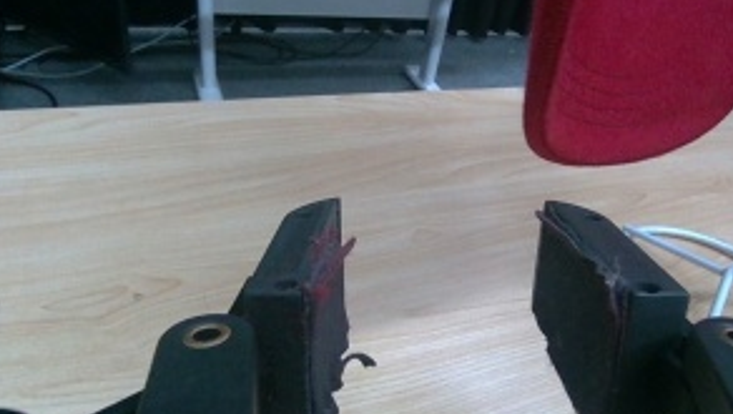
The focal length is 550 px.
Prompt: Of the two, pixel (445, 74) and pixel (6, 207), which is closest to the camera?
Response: pixel (6, 207)

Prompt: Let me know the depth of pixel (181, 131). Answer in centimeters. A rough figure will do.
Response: 40 cm

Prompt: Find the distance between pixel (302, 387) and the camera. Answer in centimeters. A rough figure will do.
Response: 8 cm

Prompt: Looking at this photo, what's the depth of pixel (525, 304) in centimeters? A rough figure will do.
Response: 30 cm

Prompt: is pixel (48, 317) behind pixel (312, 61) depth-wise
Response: no

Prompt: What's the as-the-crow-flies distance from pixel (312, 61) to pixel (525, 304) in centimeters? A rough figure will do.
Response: 182 cm

